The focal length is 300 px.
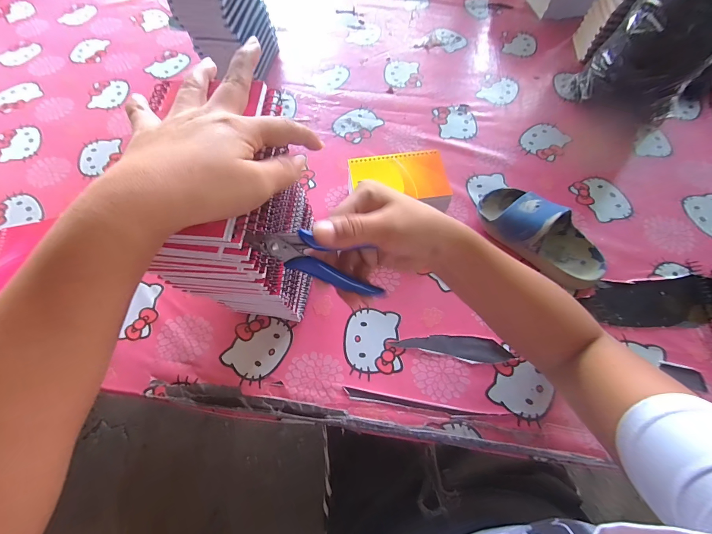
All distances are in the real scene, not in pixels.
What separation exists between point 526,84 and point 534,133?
12.7 cm

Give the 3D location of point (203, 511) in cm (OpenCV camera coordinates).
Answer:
(-51.7, 82.8, 102.6)

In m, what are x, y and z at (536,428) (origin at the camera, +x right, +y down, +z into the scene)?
(0.199, 0.177, 0.334)

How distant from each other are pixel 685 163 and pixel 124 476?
5.561ft

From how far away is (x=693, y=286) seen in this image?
0.400 metres

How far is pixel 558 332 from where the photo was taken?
27.2 centimetres

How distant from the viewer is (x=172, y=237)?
0.593 feet

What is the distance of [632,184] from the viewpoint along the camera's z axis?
18.48 inches

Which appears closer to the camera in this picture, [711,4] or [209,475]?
[711,4]

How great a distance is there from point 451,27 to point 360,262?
682 mm

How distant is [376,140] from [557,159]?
0.981ft

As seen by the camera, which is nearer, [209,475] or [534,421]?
[534,421]

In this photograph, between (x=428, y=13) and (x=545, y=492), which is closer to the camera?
(x=545, y=492)

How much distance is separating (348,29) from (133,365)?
745mm

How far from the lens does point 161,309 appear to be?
1.305 ft

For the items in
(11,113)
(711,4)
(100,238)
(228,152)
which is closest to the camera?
(100,238)

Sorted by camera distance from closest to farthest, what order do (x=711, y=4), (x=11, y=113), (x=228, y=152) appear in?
(x=228, y=152) < (x=711, y=4) < (x=11, y=113)

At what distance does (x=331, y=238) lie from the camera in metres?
0.204

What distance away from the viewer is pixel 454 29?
2.162ft

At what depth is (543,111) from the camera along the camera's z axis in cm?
55.4

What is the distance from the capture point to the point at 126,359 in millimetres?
376

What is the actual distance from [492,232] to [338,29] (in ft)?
1.878

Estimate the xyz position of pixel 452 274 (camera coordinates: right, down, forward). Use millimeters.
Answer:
(85, 7, 267)
